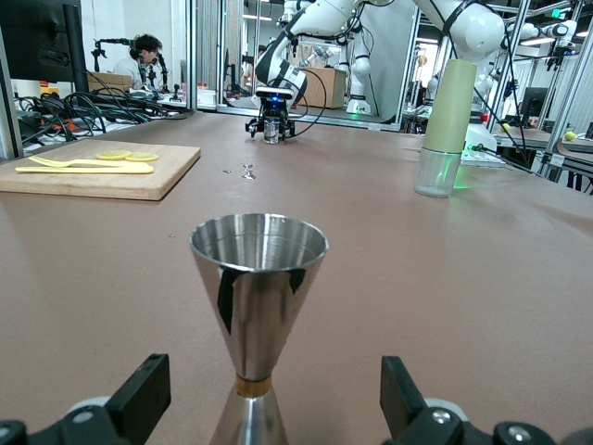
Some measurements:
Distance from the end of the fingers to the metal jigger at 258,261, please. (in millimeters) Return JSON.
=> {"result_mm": 55}
